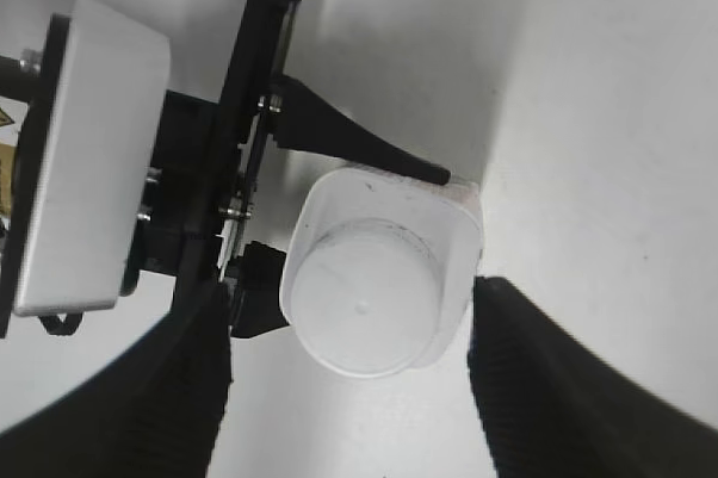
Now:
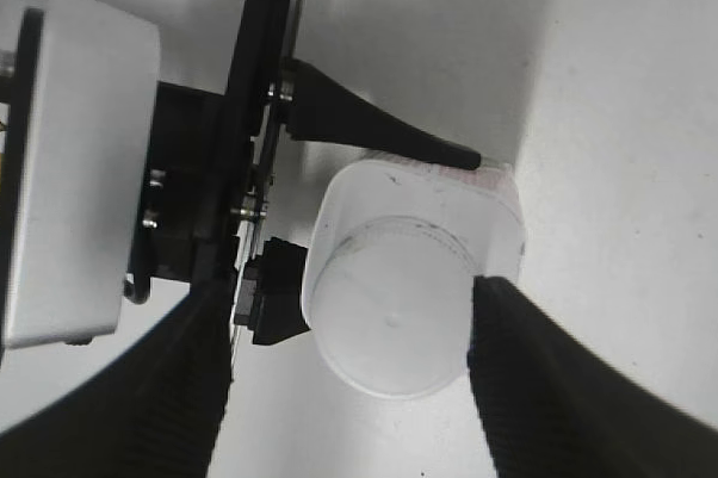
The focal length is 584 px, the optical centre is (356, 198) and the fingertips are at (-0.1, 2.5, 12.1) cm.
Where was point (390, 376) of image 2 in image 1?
[360, 355]
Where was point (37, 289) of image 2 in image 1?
[48, 265]
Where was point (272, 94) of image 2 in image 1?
[262, 106]
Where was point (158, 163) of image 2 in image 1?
[156, 162]
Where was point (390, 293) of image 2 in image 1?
[363, 282]
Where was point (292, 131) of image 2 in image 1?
[279, 140]
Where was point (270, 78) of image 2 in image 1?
[260, 90]
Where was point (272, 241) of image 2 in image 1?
[253, 244]
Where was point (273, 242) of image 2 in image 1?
[254, 245]
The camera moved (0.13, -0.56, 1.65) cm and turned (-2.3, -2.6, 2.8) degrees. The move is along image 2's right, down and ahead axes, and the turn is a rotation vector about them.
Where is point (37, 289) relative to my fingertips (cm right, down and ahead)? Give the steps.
In image 1: (48, 265)
Lens distortion: small
Without the rotation = (48, 265) rotated by (2.3, 2.6, -2.8) degrees = (85, 254)
Shift in x = 85 - 37 = 48 px
Pixels from centre = 85 - 356 = -271 px
Depth = (focal length * move right - pixels from centre * move ahead) / shift = (584 * 0.13 - (-271) * 1.65) / 48 = (75.92 - (-447.15)) / 48 = 523.07 / 48 = 10.9 cm
Right of the camera = (x - centre x) * depth / focal length = (37 - 356) * 10.9 / 584 = -6.0 cm
Down from the camera = (y - centre y) * depth / focal length = (289 - 198) * 10.9 / 584 = 1.7 cm
From the fingertips = (right, down, depth) - fingertips = (-6.0, 1.7, 10.9) - (-0.1, 2.5, 12.1) = (-5.9, -0.8, -1.2) cm
Between the fingers? no
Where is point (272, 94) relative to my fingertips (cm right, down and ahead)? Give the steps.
In image 1: (262, 106)
Lens distortion: small
Without the rotation = (262, 106) rotated by (2.3, 2.6, -2.8) degrees = (283, 87)
Shift in x = 283 - 272 = 11 px
Pixels from centre = 283 - 356 = -73 px
Depth = (focal length * move right - pixels from centre * move ahead) / shift = (584 * 0.13 - (-73) * 1.65) / 11 = (75.92 - (-120.45)) / 11 = 196.37 / 11 = 17.9 cm
Right of the camera = (x - centre x) * depth / focal length = (272 - 356) * 17.9 / 584 = -2.6 cm
Down from the camera = (y - centre y) * depth / focal length = (94 - 198) * 17.9 / 584 = -3.2 cm
From the fingertips = (right, down, depth) - fingertips = (-2.6, -3.2, 17.9) - (-0.1, 2.5, 12.1) = (-2.5, -5.7, 5.8) cm
Between the fingers? no
